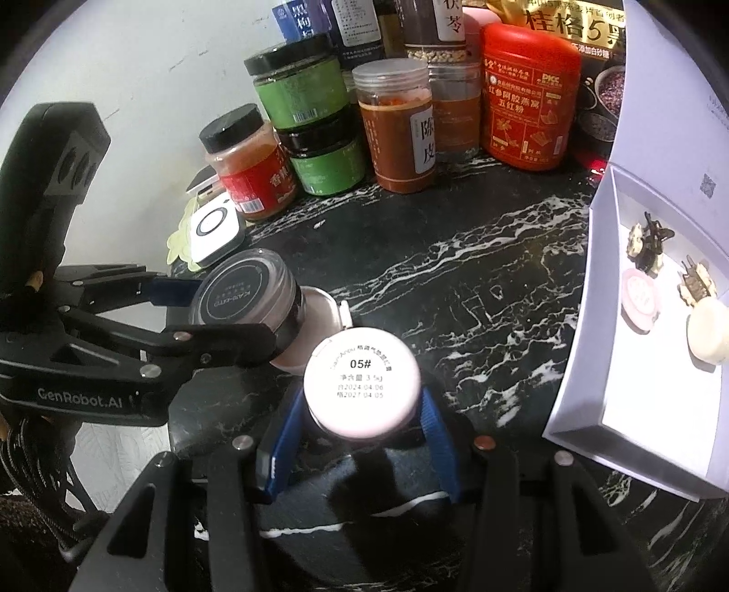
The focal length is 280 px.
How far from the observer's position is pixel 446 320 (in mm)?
179

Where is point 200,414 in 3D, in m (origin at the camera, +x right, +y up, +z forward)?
(-0.127, -0.078, 0.184)

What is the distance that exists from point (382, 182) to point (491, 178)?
11.0 centimetres

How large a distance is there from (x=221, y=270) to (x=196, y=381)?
0.106 meters

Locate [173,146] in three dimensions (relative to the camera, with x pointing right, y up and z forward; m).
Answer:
(-0.245, 0.219, 0.254)

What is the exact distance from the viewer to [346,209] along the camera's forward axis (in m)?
0.245

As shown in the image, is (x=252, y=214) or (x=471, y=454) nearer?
(x=471, y=454)

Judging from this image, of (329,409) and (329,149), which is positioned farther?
(329,149)

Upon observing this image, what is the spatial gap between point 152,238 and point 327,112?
13.97 inches

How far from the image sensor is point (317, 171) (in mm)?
227

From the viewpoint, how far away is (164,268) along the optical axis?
0.402m

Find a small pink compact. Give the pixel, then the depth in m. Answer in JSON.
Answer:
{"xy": [362, 383], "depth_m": 0.106}

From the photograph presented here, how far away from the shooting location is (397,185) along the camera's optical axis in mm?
232

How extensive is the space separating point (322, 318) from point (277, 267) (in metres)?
0.043

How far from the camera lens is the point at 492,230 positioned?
20.3 centimetres

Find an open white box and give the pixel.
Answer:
[645,387]

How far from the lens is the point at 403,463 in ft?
0.476

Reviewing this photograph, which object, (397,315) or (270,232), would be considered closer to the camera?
(397,315)

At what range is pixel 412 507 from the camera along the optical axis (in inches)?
5.19
